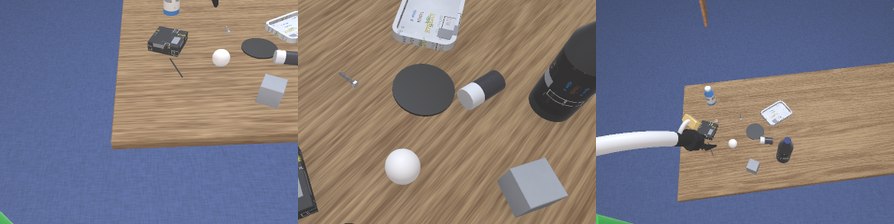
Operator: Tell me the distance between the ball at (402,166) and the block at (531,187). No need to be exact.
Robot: 0.14 m
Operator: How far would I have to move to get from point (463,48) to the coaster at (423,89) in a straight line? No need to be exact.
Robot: 0.11 m
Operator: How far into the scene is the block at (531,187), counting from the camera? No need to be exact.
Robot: 0.34 m
